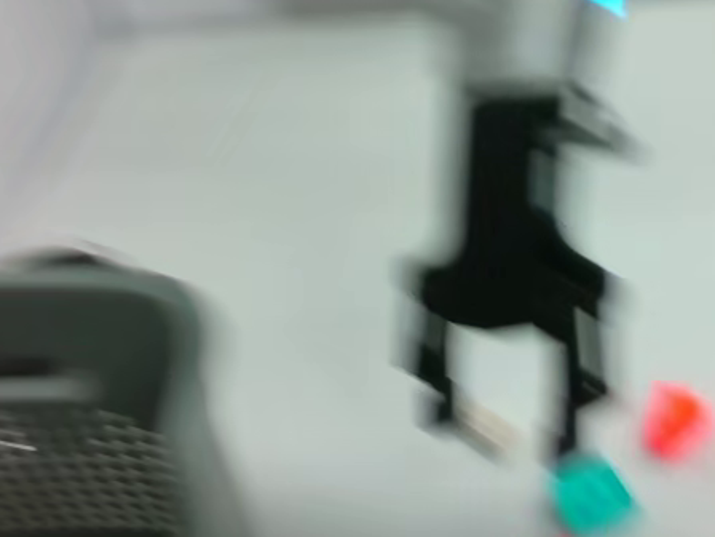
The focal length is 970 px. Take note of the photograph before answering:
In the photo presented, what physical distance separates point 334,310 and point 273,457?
10.0 centimetres

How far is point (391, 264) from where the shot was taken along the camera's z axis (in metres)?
0.577

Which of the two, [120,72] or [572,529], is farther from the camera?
[120,72]

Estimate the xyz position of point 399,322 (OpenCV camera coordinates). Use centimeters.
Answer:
(2.4, 3.0, 54.5)

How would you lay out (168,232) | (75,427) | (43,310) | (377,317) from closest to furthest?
(43,310)
(75,427)
(377,317)
(168,232)

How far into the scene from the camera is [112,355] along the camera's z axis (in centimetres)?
35.4

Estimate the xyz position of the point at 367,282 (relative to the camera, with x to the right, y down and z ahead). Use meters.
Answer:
(0.006, 0.008, 0.571)

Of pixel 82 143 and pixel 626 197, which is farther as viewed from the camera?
pixel 82 143

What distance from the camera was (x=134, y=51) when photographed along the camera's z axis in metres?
0.788

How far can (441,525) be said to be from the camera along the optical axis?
454 mm

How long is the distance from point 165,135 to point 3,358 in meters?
0.363

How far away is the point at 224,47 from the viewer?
0.774m

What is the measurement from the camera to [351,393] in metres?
0.516

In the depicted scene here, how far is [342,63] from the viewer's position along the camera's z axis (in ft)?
2.408

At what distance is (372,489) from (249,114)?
0.330 m

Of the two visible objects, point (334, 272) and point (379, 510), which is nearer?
point (379, 510)

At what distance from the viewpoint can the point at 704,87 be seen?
649 mm

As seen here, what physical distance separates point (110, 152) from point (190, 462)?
41.7 cm

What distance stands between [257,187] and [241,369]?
15.3 cm

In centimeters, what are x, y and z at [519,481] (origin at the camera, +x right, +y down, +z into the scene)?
(7.7, 10.2, 46.3)

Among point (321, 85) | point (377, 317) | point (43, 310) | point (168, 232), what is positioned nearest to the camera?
point (43, 310)

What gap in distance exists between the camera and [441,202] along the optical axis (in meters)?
0.608

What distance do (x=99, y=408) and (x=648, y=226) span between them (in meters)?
0.338
